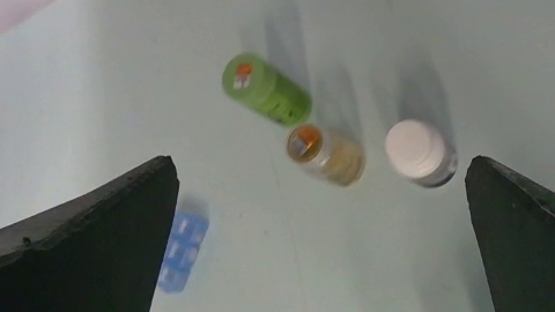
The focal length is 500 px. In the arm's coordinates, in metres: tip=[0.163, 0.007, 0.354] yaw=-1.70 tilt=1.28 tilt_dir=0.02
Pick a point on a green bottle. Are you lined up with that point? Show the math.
Green bottle: at (256, 83)
Where the gripper would land if lowered straight down: (497, 254)
Gap right in the image ≈ -0.187 m
Gap up in the image ≈ 0.158 m
Image right, in the arm's axes = (cos(yaw), sin(yaw)) = (cos(-1.70), sin(-1.70)) = (-0.129, -0.992)
Image up, in the arm's axes = (-sin(yaw), cos(yaw)) = (0.992, -0.129)
Move = gap right * image right + gap up * image up = -0.187 * (-0.129, -0.992) + 0.158 * (0.992, -0.129) = (0.181, 0.165) m
Target = tip + move = (0.163, 0.007) + (0.181, 0.165) = (0.344, 0.172) m
Length of the move = sqrt(0.181^2 + 0.165^2) = 0.245 m
Lined up (within 0.02 m)? 0.245 >= 0.02, so no
